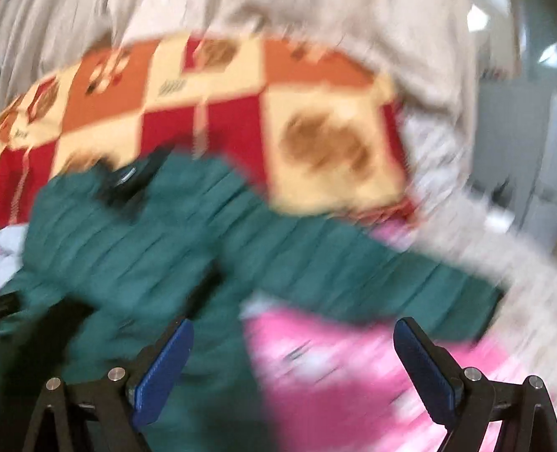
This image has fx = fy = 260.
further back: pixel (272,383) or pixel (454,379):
pixel (272,383)
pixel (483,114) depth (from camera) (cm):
67.7
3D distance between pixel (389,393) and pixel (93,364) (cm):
29.1
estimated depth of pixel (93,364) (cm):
16.4
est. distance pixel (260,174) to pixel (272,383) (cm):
35.6
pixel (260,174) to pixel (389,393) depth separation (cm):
26.9
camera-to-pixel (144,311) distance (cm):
24.6
